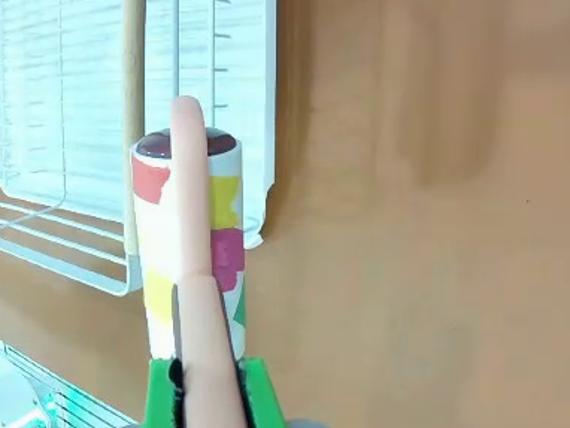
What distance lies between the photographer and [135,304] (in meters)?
0.542

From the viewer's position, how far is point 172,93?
0.453 meters

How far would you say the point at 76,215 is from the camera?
1.895ft

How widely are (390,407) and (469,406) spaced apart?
0.065 metres

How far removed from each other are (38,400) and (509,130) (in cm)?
90.9

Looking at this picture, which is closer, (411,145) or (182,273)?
(182,273)

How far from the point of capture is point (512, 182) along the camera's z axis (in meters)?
0.319

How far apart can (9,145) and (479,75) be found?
0.571m

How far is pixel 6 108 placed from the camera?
2.053 feet

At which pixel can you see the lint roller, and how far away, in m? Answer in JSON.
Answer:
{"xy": [190, 231], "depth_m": 0.177}

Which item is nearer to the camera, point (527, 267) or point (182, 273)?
point (182, 273)

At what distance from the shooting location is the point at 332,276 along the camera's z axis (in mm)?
404

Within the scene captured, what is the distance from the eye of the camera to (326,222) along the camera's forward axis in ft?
1.314

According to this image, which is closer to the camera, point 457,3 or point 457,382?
point 457,3

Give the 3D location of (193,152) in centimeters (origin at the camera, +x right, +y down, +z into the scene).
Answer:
(-3.1, -2.1, 18.1)

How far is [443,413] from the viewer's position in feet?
1.198

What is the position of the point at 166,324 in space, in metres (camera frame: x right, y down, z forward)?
(-0.044, 0.041, 0.194)

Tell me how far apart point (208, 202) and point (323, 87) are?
0.224 m
